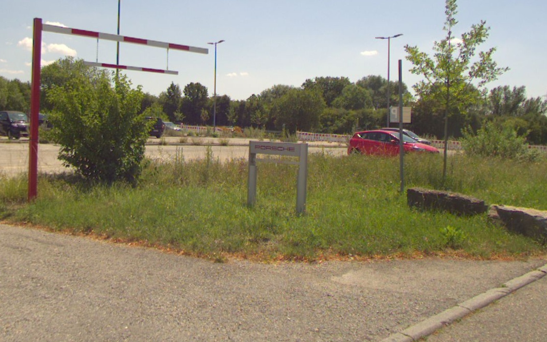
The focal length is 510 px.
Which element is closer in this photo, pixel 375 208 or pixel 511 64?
pixel 375 208

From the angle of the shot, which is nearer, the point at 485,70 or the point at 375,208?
the point at 375,208

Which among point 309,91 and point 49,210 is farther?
point 309,91

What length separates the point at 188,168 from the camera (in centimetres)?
990

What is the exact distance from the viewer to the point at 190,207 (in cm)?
709

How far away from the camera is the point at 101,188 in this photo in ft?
26.4

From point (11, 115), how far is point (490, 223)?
26.0 m

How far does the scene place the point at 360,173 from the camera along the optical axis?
1253cm

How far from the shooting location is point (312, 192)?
981 cm

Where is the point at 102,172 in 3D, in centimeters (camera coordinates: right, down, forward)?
(-303, 4, 876)

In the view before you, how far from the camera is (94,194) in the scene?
7.80m

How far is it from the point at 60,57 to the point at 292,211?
195 feet

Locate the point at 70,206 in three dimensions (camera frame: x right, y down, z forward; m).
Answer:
(-2.84, 0.50, 6.87)

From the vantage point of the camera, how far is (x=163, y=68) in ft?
29.9

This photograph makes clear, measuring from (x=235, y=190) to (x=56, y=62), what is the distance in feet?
184

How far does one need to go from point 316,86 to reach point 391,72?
29147 mm

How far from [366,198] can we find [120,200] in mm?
4341

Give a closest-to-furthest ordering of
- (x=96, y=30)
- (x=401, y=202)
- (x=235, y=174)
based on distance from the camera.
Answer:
(x=96, y=30) → (x=401, y=202) → (x=235, y=174)

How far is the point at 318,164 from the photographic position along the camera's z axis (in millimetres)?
12751

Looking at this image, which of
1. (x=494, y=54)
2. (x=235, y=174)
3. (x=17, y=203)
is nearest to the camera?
(x=17, y=203)

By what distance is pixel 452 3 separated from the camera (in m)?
13.5

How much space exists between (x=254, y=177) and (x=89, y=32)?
11.8 feet

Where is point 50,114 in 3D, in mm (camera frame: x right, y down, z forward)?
(-4187, -1011, 9103)
